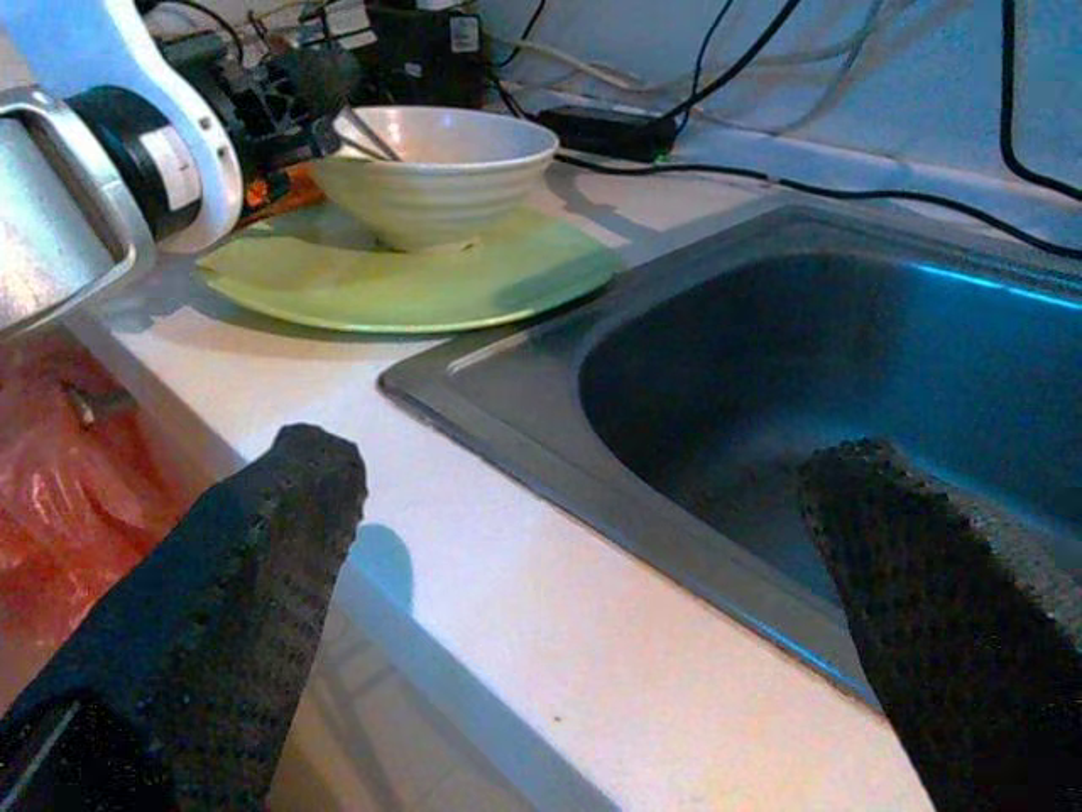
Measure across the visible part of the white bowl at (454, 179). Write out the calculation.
Real span ≈ 12.3 cm
Edges: (316, 179), (538, 179)
Span in the image = 538 - 316 = 222 px
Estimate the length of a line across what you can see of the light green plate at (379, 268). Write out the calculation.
Real span ≈ 22.4 cm
Edges: (200, 263), (610, 276)
Span in the image = √((610 - 200)² + (276 - 263)²) = 410 px
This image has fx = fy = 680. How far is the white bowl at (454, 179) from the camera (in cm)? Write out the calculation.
Depth = focal length · real span / span in the image = 680 · 12.3 / 222 = 37.7 cm
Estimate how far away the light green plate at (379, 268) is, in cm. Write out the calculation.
Depth = focal length · real span / span in the image = 680 · 22.4 / 410 = 37.2 cm
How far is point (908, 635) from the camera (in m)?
0.077
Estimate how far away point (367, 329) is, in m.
0.316
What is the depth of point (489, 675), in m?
0.181
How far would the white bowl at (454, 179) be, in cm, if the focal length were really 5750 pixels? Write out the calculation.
Depth = focal length · real span / span in the image = 5750 · 12.3 / 222 = 318.6 cm
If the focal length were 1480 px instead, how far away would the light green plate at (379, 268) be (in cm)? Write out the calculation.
Depth = focal length · real span / span in the image = 1480 · 22.4 / 410 = 80.9 cm
